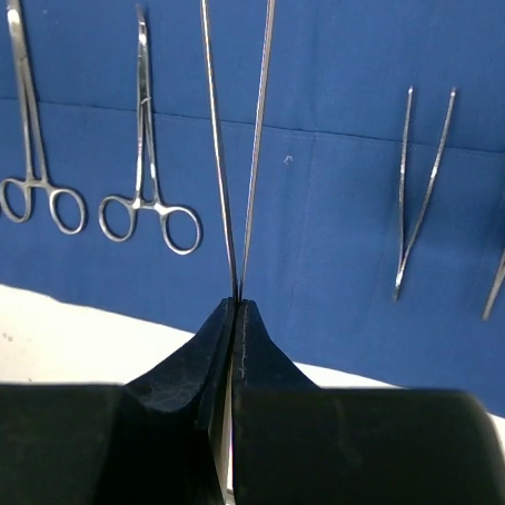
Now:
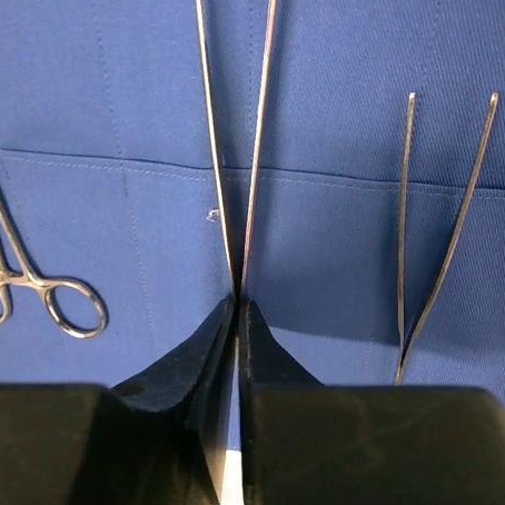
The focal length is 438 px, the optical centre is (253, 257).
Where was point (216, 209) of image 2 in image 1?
[290, 156]
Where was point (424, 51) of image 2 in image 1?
[416, 65]
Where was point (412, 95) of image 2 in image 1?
[410, 89]
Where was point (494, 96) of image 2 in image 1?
[453, 91]
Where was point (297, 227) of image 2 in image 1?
[338, 170]
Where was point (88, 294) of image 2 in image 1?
[194, 218]
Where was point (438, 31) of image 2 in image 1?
[424, 55]
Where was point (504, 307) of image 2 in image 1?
[467, 232]
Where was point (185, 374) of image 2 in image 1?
on the gripper
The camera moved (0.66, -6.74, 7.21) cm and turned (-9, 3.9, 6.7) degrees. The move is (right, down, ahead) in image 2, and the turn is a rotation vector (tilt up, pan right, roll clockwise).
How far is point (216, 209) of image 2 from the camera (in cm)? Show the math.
In image 1: (290, 156)
Lens distortion: small
Corrected for the turn = (290, 156) rotated by (9, -3.9, -6.7) degrees = (244, 79)
Shift in y = 79 - 209 = -130 px
Pixels from centre = 79 - 257 = -178 px
Depth = (focal length × move down - pixels from centre × move ahead) / shift = (438 × (-6.74) - (-178) × 7.21) / (-130) = (-2952.12 - (-1283.38)) / (-130) = -1668.74 / (-130) = 12.8 cm
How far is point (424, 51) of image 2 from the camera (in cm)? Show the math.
In image 1: (416, 65)
Lens distortion: small
Corrected for the turn = (416, 65) rotated by (9, -3.9, -6.7) degrees = (367, -36)
Shift in y = -36 - 51 = -87 px
Pixels from centre = -36 - 257 = -293 px
Depth = (focal length × move down - pixels from centre × move ahead) / shift = (438 × (-6.74) - (-293) × 7.21) / (-87) = (-2952.12 - (-2112.53)) / (-87) = -839.59 / (-87) = 9.7 cm
